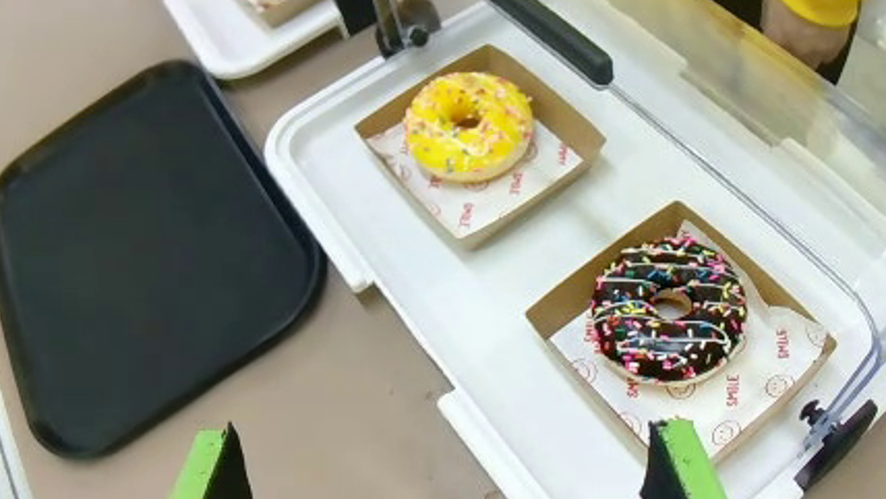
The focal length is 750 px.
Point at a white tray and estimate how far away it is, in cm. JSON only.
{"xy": [568, 468], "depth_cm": 41.4}
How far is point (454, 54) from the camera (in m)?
0.62
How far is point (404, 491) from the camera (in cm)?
42.3
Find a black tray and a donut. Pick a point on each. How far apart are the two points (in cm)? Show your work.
Black tray: pixel (150, 255), depth ≈ 55.3 cm
Donut: pixel (684, 276), depth ≈ 43.1 cm
Difference across the image ≈ 38.5 cm
Depth difference = 55.3 - 43.1 = 12.2 cm
Distance = sqrt(difference across the image^2 + depth difference^2) = sqrt(38.5^2 + 12.2^2) = 40.4 cm
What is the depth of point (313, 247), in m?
0.53
